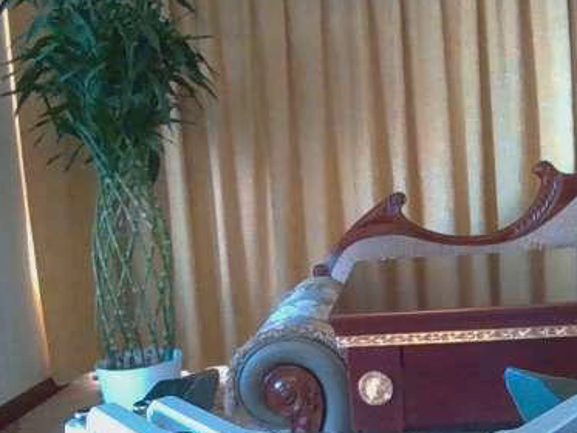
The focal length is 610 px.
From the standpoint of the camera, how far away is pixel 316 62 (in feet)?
9.42

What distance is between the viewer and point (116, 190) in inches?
91.02

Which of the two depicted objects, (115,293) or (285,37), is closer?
(115,293)

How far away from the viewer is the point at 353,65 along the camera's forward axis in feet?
9.33

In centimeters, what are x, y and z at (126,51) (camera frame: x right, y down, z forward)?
(-57.5, -58.6, 223.8)

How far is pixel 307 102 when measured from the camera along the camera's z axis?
2891mm

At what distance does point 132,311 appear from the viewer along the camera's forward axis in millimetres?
2497

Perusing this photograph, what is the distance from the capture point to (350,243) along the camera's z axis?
2.33 meters

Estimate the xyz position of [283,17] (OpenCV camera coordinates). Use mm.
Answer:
(-17, -926, 2883)

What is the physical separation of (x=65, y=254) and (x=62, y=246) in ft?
0.14

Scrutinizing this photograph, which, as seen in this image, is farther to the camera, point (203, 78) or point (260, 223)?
point (260, 223)

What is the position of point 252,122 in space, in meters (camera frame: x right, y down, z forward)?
(-0.164, -0.444, 2.940)

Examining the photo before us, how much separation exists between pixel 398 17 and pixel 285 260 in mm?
1251

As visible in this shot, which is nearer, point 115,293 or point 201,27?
point 115,293

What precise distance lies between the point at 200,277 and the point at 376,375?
7.628 ft

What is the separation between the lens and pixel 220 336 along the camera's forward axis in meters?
3.04

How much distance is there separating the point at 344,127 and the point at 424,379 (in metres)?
2.20

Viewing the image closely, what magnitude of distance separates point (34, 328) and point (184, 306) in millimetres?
749

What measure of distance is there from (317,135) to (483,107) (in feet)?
2.54

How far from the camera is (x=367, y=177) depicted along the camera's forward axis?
9.403ft

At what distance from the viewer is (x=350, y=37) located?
2.84 m

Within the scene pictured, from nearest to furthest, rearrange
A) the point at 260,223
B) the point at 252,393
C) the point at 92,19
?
the point at 252,393 → the point at 92,19 → the point at 260,223

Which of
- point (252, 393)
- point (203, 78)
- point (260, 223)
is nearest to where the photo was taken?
point (252, 393)
